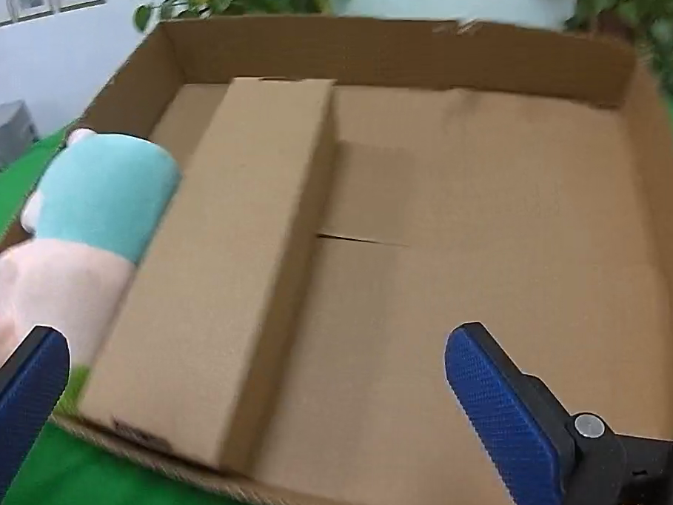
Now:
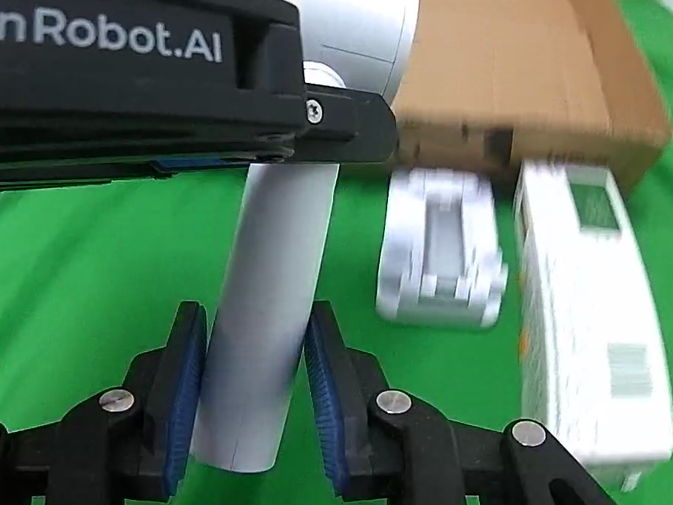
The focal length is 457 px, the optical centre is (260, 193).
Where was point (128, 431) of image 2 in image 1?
on the gripper
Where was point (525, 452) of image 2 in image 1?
on the gripper
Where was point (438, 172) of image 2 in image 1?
out of view
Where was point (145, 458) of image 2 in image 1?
on the gripper
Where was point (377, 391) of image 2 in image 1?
on the gripper
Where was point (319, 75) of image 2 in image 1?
out of view
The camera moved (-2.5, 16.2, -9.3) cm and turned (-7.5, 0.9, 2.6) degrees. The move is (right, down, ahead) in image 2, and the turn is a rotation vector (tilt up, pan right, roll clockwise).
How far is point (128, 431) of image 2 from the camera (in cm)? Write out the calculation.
Same point in image 1: it moves with the camera, so can't triangulate
Depth ≈ 7.1 cm
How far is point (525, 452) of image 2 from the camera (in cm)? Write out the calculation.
Same point in image 1: it moves with the camera, so can't triangulate
Depth ≈ 5.9 cm
